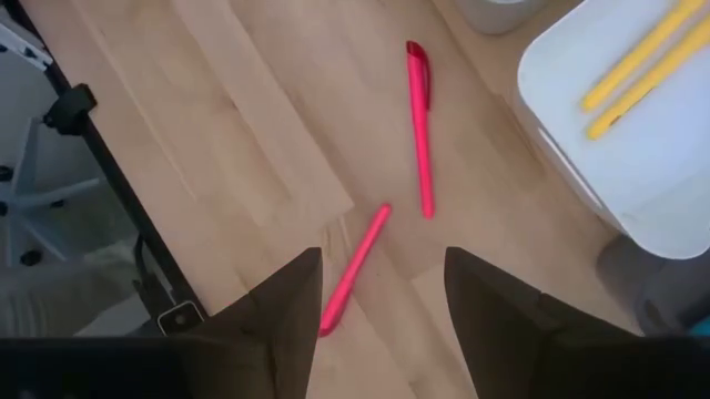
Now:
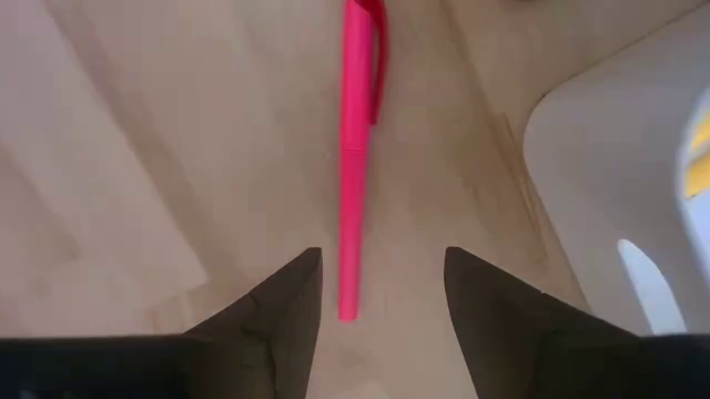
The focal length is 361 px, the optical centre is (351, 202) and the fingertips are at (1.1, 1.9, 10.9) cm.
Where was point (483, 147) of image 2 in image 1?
[490, 113]
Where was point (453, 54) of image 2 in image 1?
[465, 67]
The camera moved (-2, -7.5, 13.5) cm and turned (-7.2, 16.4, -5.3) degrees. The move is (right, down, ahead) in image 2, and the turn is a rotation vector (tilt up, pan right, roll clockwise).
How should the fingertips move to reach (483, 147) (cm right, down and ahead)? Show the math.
In image 1: (490, 113)
Lens distortion: small
With the camera's turn undone = (490, 113) rotated by (7.2, -16.4, 5.3) degrees = (393, 79)
Shift in x = 393 - 483 = -90 px
Pixels from centre = 393 - 351 = 42 px
Depth = (focal length * move right - pixels from centre * move ahead) / shift = (361 * (-2) - 42 * 13.5) / (-90) = (-722 - 567) / (-90) = -1289 / (-90) = 14.3 cm
Right of the camera = (x - centre x) * depth / focal length = (483 - 351) * 14.3 / 361 = 5.2 cm
Down from the camera = (y - centre y) * depth / focal length = (147 - 202) * 14.3 / 361 = -2.2 cm
From the fingertips = (right, down, depth) - fingertips = (5.2, -2.2, 14.3) - (1.1, 1.9, 10.9) = (4.1, -4.1, 3.4) cm
Would the fingertips close on that exact spot? no
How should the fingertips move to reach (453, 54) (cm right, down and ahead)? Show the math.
In image 1: (465, 67)
Lens distortion: small
With the camera's turn undone = (465, 67) rotated by (7.2, -16.4, 5.3) degrees = (375, 28)
Shift in x = 375 - 453 = -78 px
Pixels from centre = 375 - 351 = 24 px
Depth = (focal length * move right - pixels from centre * move ahead) / shift = (361 * (-2) - 24 * 13.5) / (-78) = (-722 - 324) / (-78) = -1046 / (-78) = 13.4 cm
Right of the camera = (x - centre x) * depth / focal length = (453 - 351) * 13.4 / 361 = 3.8 cm
Down from the camera = (y - centre y) * depth / focal length = (54 - 202) * 13.4 / 361 = -5.5 cm
From the fingertips = (right, down, depth) - fingertips = (3.8, -5.5, 13.4) - (1.1, 1.9, 10.9) = (2.7, -7.4, 2.5) cm
Would the fingertips close on that exact spot? no
